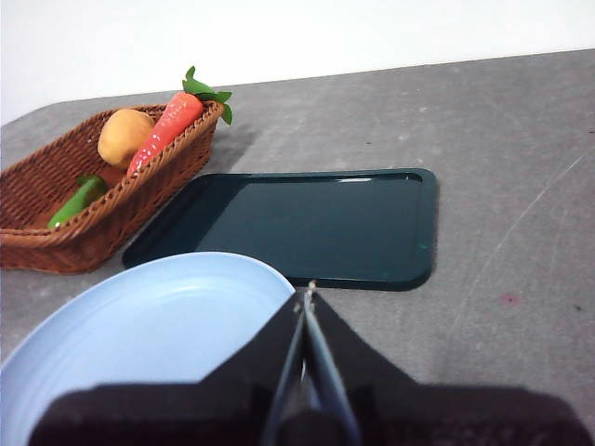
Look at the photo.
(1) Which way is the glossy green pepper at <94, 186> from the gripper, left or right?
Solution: Left.
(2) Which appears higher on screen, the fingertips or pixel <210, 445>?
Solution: The fingertips.
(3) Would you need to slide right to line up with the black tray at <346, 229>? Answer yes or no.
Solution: Yes.
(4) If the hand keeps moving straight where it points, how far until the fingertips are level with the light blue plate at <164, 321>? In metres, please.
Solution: About 0.147 metres.
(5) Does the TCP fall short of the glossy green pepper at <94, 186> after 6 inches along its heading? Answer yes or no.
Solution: Yes.
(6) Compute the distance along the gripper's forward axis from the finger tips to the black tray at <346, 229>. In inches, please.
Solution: About 8.8 inches.
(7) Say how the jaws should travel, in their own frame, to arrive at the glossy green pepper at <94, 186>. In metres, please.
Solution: Left by 0.219 metres, down by 0.052 metres and forward by 0.317 metres.
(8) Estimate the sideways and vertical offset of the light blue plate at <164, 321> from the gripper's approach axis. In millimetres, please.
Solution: Left by 100 millimetres and down by 101 millimetres.
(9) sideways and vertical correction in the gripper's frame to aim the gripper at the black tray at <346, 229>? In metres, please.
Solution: Right by 0.035 metres and down by 0.063 metres.
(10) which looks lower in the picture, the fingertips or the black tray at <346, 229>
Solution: The fingertips.
